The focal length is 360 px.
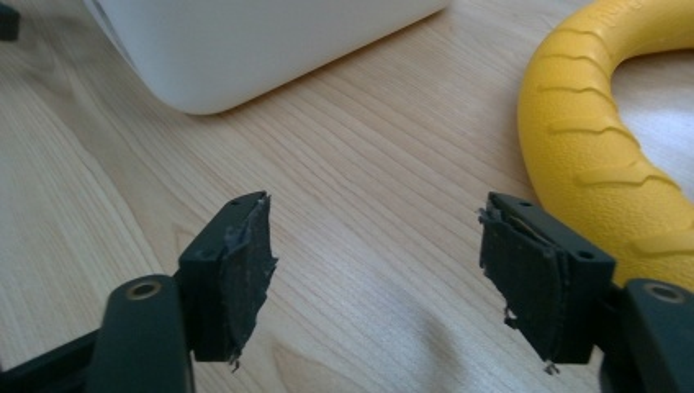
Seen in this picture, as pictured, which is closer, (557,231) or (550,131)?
(557,231)

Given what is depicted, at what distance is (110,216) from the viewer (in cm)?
16.7

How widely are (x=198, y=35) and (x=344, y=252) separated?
0.399 ft

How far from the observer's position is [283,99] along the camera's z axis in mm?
217

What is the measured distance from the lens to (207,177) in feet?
0.592

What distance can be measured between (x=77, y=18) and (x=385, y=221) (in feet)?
1.008

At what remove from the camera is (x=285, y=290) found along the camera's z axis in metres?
0.143

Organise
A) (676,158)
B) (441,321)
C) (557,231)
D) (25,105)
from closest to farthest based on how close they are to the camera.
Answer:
(557,231) → (441,321) → (676,158) → (25,105)

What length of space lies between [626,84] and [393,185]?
17.0 centimetres

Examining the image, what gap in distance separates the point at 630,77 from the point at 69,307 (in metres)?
0.324

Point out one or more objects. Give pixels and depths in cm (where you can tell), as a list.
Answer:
- yellow ring [596,154]
- table [369,164]: 18.3 cm

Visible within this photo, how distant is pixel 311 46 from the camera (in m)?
0.210

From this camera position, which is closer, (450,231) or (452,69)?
(450,231)

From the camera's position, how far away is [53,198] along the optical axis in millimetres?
175

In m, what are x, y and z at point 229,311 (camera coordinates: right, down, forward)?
(-0.023, 0.023, 0.070)

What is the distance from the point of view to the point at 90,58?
0.250 meters

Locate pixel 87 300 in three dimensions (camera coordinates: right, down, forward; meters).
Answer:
(-0.105, 0.042, 0.143)

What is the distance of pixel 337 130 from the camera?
199 mm
